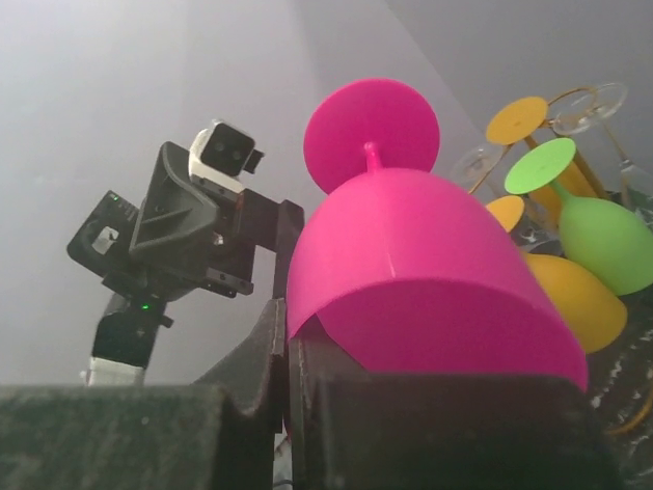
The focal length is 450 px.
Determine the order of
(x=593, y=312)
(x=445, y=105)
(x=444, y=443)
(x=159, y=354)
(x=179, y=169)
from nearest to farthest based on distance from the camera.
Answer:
(x=444, y=443), (x=179, y=169), (x=593, y=312), (x=159, y=354), (x=445, y=105)

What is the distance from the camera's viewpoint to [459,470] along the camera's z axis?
3.0 centimetres

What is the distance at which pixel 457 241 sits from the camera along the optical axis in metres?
0.122

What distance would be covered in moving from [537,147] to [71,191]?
0.698 meters

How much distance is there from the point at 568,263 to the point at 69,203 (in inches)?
28.99

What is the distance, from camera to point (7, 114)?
0.675 meters

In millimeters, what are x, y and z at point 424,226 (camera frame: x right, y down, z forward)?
(26, -5, 125)

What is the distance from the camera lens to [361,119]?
238mm

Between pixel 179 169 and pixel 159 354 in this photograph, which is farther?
pixel 159 354

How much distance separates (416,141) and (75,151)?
67.4 centimetres

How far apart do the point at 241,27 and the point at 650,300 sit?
76.9cm

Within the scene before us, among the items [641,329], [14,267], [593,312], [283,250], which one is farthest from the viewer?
[14,267]

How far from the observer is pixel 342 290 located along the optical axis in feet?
0.370

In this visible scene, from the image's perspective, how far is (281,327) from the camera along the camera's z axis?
0.368 feet

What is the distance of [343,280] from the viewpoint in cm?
11.6

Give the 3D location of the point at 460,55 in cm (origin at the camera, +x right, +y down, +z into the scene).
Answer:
(24.5, -34.9, 84.6)

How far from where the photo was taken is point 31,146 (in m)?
0.696

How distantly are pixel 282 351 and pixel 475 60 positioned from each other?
2.816ft

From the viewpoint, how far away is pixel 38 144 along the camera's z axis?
0.700m

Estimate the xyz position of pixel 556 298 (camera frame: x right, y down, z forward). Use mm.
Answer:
(227, 53, 459)

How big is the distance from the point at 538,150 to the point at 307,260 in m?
0.437

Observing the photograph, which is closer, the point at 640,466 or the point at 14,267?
the point at 640,466

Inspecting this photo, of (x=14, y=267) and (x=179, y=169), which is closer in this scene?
(x=179, y=169)
